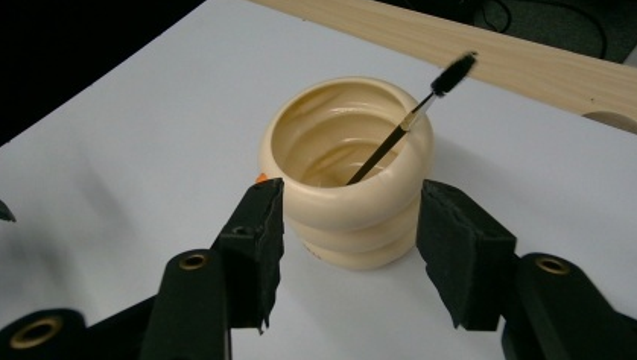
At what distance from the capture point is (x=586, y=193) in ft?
0.726

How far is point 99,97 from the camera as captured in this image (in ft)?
1.458

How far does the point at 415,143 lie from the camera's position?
0.569 ft

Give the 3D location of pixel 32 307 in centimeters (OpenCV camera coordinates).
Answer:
(-25.6, 11.5, 29.3)

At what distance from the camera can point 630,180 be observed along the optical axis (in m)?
0.218

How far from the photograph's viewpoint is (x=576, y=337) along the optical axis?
5.0 centimetres

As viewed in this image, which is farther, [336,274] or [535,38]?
[535,38]

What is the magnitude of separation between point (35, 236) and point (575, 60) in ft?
1.885

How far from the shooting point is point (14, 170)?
16.11 inches

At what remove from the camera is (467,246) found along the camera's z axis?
7.3 centimetres

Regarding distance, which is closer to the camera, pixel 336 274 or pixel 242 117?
pixel 336 274

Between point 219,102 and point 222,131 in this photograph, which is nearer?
point 222,131

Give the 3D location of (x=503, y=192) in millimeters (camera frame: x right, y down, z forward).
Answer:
(134, 9, 237)

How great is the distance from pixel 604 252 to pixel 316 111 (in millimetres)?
199

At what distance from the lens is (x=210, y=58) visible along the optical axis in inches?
16.61

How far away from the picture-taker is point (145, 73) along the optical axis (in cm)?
44.5

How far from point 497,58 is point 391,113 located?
0.216 meters

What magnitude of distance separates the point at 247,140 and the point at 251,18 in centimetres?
21.5

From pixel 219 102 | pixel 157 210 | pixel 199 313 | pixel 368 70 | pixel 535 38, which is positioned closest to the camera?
pixel 199 313

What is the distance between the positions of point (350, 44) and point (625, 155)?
0.868 ft

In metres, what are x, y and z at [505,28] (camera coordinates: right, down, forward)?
(0.795, -0.647, 1.394)

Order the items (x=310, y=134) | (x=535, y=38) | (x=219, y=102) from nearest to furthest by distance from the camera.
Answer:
(x=310, y=134) → (x=219, y=102) → (x=535, y=38)

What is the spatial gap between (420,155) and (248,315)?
0.417 feet
